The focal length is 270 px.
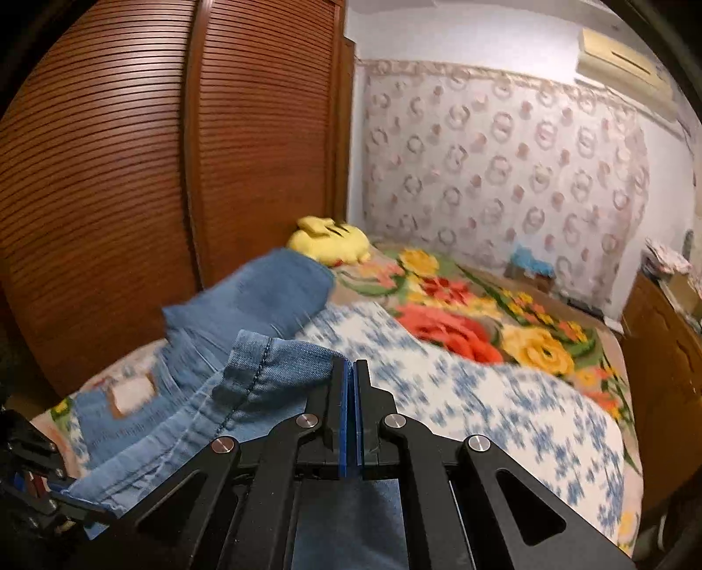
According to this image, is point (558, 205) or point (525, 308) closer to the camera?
point (525, 308)

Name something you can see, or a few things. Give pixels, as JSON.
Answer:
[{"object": "bed", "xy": [505, 395]}]

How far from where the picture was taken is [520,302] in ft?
3.58

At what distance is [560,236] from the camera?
144.5 centimetres

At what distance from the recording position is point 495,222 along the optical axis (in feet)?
5.57

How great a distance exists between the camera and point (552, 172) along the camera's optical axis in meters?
1.32

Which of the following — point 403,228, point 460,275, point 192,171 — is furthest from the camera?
point 403,228

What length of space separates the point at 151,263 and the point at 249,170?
469 mm

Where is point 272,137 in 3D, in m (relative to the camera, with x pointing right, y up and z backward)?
(-0.297, 0.598, -0.893)

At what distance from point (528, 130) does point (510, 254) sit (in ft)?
2.96

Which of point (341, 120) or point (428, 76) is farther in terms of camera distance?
point (428, 76)

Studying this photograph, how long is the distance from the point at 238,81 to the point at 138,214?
1.785 ft

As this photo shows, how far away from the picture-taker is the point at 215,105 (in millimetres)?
650

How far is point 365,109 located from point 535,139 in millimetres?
1301

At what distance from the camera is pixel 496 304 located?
42.03 inches

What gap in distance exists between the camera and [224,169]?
0.79m

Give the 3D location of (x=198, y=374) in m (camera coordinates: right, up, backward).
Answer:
(-0.177, -0.089, -0.280)

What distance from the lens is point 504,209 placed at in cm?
163.0
